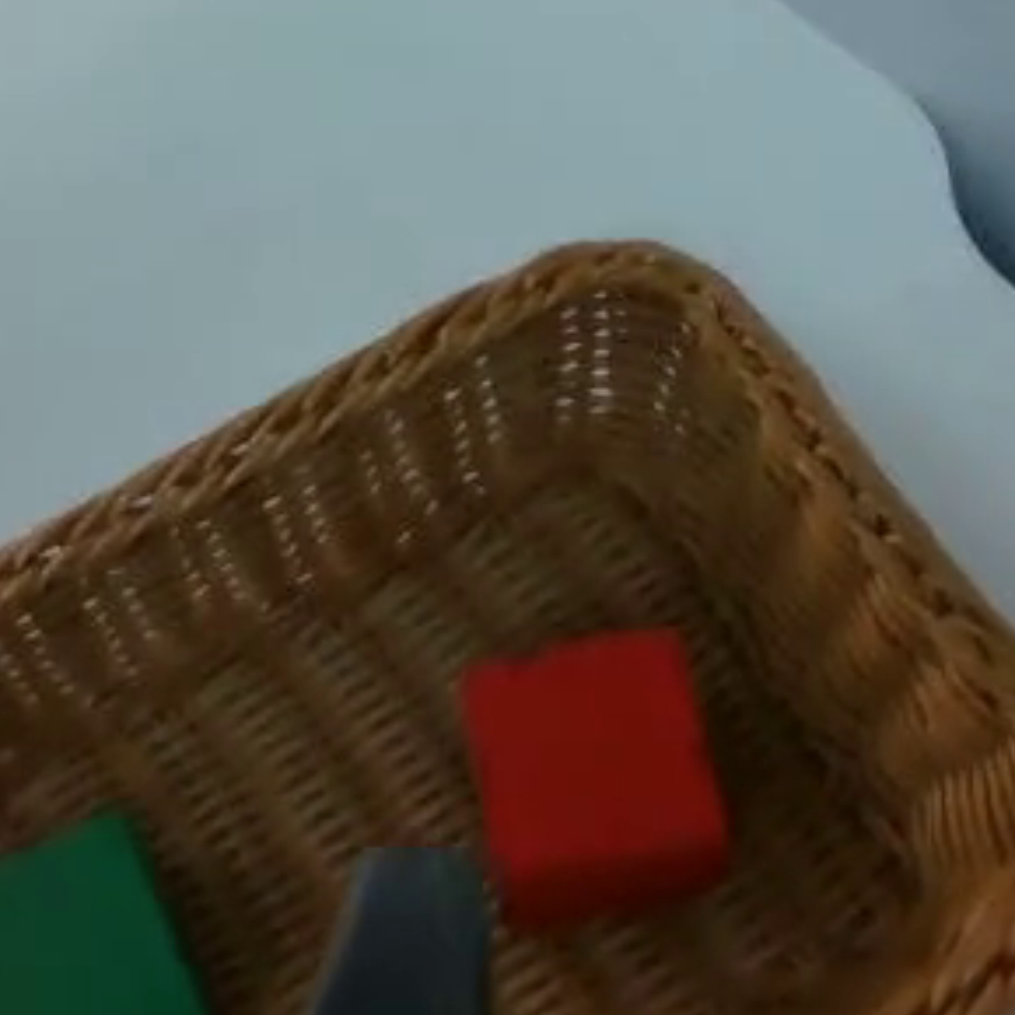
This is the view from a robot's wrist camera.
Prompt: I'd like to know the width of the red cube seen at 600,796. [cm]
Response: around 4.8cm

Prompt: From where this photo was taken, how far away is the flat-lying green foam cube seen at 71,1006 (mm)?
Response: around 439mm

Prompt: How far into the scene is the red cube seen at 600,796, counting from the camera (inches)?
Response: around 17.7in

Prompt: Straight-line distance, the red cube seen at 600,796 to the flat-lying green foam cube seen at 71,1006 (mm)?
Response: around 118mm

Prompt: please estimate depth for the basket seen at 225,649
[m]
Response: around 0.521m

